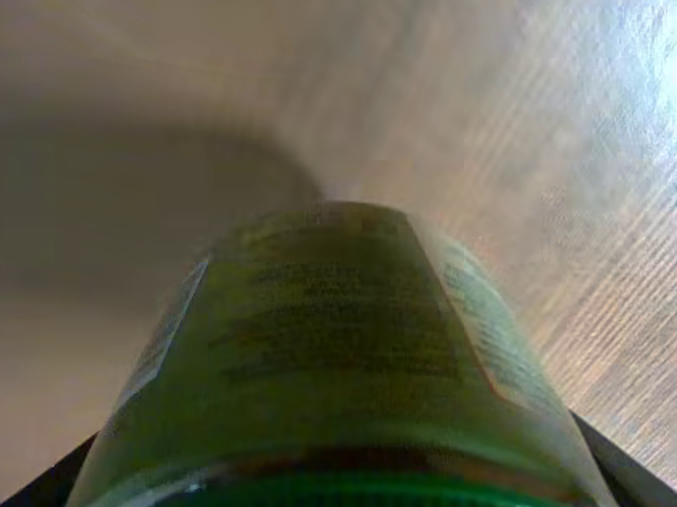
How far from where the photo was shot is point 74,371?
169 millimetres

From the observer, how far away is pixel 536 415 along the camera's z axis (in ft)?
0.203

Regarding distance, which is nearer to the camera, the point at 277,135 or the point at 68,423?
the point at 277,135

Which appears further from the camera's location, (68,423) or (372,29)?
(68,423)

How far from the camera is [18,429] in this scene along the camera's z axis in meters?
0.184

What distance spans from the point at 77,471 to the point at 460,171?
0.338 ft

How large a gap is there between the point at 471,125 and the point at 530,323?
6.5 centimetres

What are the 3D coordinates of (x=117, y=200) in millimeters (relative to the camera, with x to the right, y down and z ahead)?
(-58, -14, 139)

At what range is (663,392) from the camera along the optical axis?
6.60 inches

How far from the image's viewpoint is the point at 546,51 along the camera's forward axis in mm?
116

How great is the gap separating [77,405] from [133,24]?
0.126 metres

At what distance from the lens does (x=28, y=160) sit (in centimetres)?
13.4

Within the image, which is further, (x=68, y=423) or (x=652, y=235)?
(x=68, y=423)

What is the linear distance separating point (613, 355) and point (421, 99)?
0.103 metres

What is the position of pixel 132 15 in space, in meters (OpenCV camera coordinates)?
(-0.046, -0.053, 0.116)

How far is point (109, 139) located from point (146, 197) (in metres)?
0.017

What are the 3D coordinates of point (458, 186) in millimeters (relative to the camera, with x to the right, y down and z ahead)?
(31, -18, 134)

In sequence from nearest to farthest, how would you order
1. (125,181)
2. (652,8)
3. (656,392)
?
1. (652,8)
2. (125,181)
3. (656,392)

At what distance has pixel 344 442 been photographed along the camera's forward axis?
5.1 centimetres

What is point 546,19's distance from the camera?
113 mm

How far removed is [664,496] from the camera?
62 millimetres

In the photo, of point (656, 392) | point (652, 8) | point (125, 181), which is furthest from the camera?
point (656, 392)

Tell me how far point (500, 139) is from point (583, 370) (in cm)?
8.4
